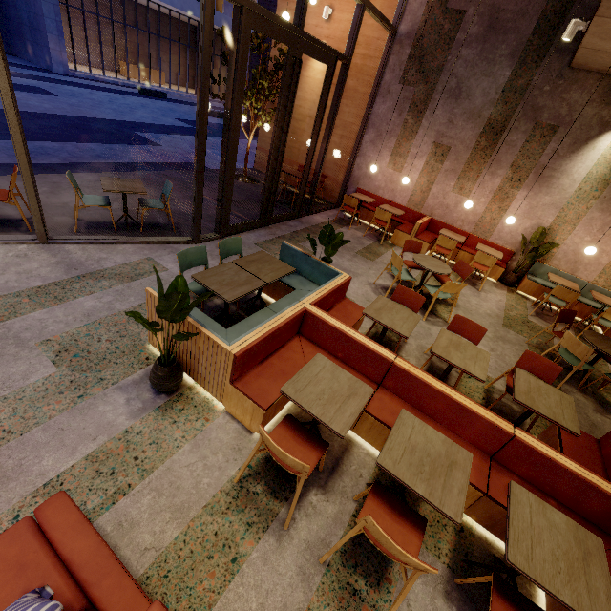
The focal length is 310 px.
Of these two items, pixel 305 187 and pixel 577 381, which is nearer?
pixel 577 381

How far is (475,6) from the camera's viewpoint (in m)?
6.89

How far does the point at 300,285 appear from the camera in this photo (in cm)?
465

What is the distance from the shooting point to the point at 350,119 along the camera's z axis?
362 inches

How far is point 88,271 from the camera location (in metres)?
4.37

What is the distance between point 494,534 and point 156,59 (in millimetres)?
44015

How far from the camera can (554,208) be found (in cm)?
742

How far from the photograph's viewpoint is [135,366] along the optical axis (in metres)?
3.30

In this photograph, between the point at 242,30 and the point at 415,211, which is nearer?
the point at 242,30

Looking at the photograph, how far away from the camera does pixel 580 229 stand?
729 centimetres

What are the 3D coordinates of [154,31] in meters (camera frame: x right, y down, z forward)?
(-15.21, -27.58, 30.70)

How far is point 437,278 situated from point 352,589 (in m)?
5.31

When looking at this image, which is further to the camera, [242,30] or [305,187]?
[305,187]

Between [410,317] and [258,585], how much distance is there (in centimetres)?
314

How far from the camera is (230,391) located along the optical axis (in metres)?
2.97

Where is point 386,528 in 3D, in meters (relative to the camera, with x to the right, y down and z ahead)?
(0.58, 1.60, 2.20)

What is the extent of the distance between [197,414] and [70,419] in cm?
106

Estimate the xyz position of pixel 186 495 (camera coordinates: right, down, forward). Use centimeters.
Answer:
(-95, 153, 245)

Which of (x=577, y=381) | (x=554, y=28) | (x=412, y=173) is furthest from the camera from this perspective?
(x=412, y=173)

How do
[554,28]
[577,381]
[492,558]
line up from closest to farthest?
[492,558], [577,381], [554,28]

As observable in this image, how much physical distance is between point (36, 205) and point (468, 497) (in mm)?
6326

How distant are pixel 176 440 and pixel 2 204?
5.55 meters

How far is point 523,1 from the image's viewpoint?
21.2 ft
